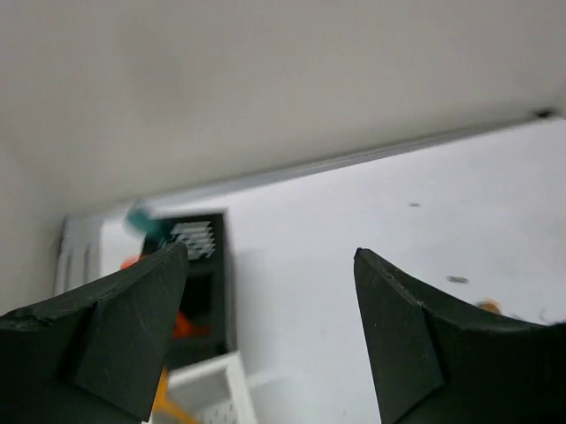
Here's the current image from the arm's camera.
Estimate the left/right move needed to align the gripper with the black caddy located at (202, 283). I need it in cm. left by 9.5cm
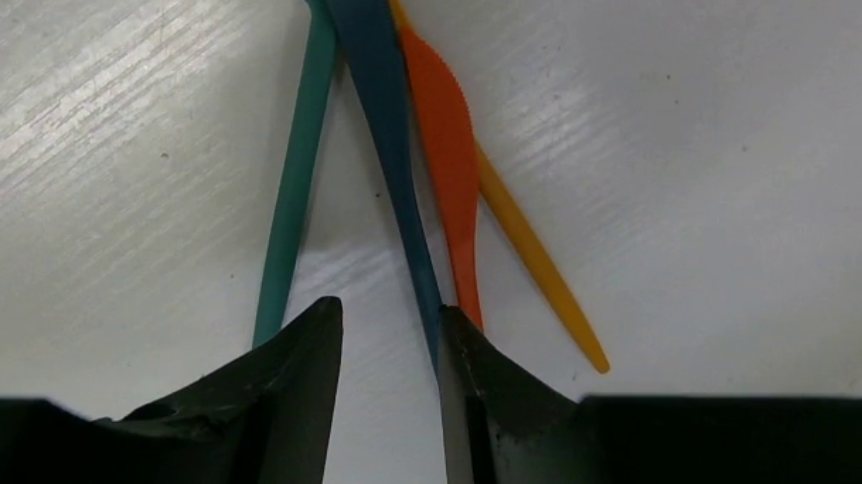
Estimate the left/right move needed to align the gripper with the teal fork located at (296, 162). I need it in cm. left by 2.5cm
